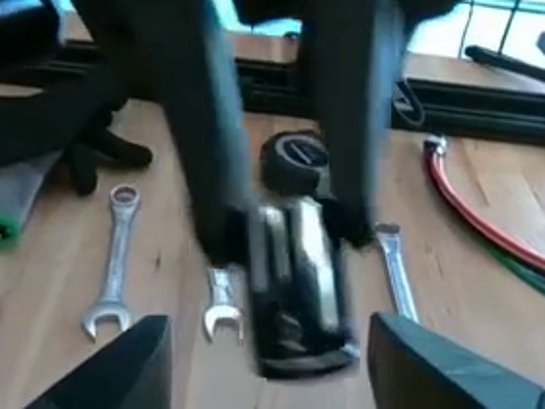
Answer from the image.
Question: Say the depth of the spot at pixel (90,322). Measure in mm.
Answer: About 360 mm.

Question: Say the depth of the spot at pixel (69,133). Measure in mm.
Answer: About 456 mm.

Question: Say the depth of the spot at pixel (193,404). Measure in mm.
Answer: About 331 mm.

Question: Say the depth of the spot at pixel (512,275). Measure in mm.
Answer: About 457 mm.

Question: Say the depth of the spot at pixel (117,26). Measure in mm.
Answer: About 133 mm.

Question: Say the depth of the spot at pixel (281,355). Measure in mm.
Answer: About 93 mm.

